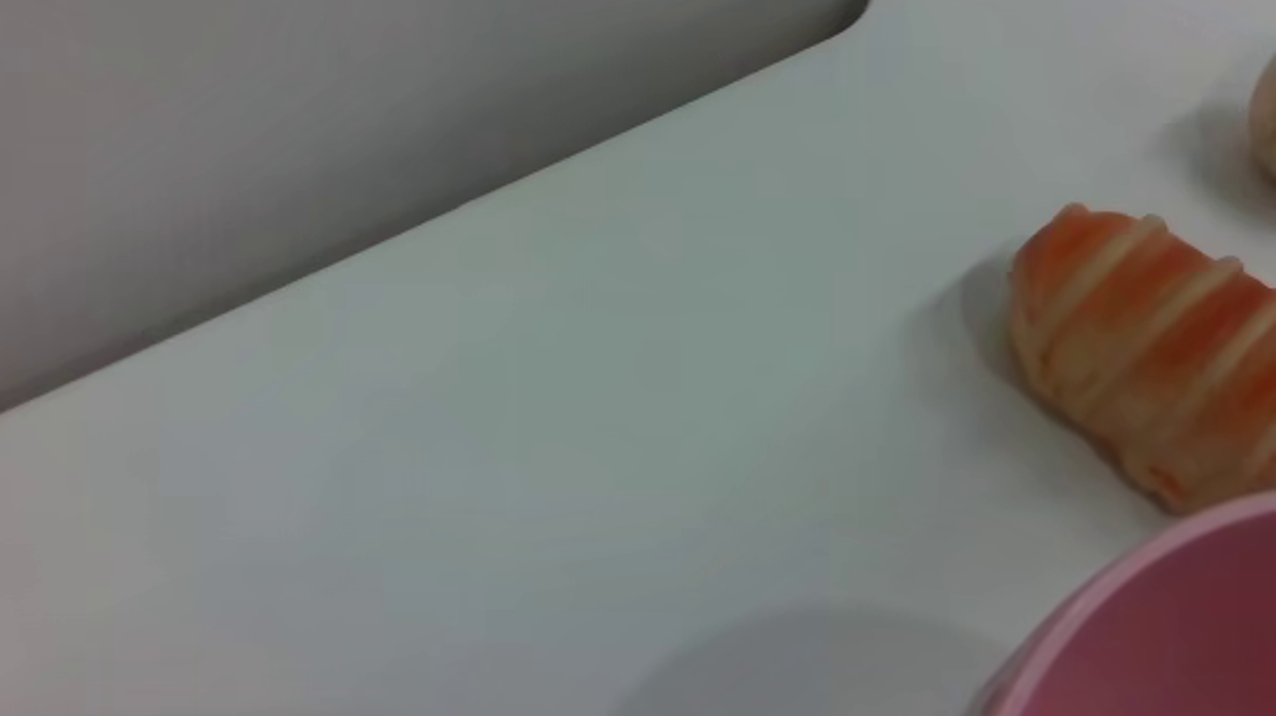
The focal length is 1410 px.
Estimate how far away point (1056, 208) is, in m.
0.420
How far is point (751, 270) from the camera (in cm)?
39.0
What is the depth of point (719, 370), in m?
0.366
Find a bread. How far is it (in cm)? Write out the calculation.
Pixel: (1144, 338)
Edges: (1143, 219), (1143, 487)
Apparent size = 487 - 219 = 268 px
Physical size: about 6.7 cm
Distance from the camera = focal length * physical size / apparent size = 1410 * 6.7 / 268 = 35.2 cm
